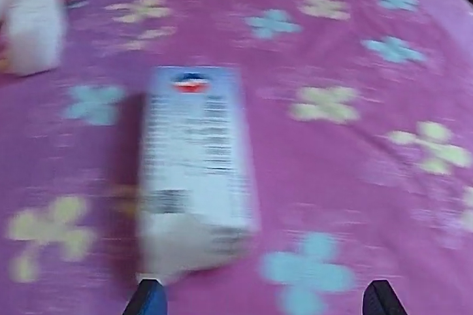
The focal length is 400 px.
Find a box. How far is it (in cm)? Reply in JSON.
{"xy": [198, 219], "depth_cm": 16.3}
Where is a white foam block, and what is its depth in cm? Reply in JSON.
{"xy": [35, 24], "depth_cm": 21.3}
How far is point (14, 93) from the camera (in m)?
0.225
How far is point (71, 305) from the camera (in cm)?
15.4
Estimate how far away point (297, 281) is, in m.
0.171
